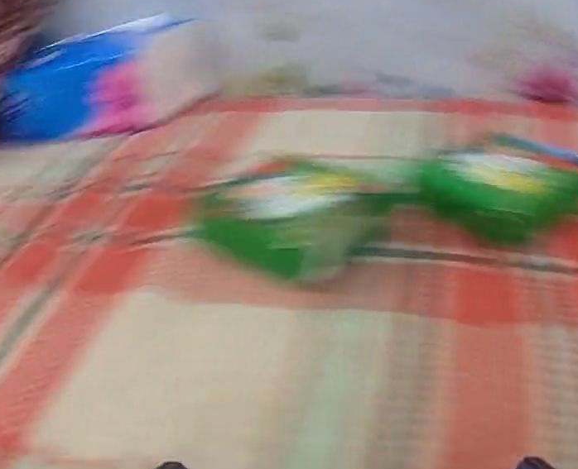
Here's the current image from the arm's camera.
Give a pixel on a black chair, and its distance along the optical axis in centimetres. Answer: I can't find the black chair in this picture.
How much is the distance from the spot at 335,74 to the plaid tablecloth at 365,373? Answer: About 31.6 centimeters.
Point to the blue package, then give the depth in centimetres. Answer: 67,83, 40.2 centimeters
